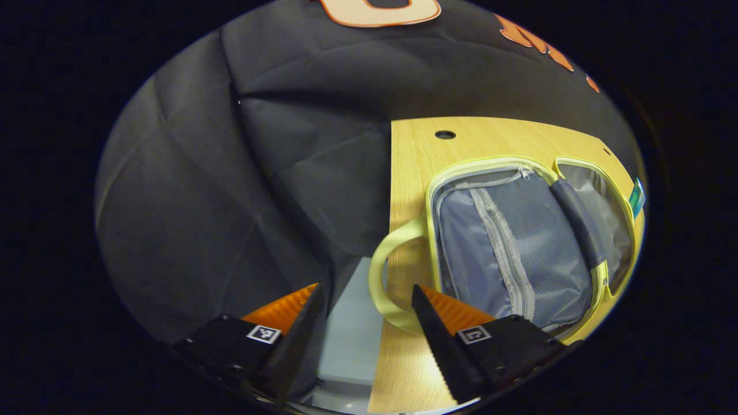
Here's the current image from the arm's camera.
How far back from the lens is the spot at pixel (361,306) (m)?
About 0.831 metres.
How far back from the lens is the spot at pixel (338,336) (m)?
About 0.746 metres.
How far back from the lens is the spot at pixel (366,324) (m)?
About 0.764 metres.
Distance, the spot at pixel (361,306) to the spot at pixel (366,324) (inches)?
Somewhere around 4.5 inches.
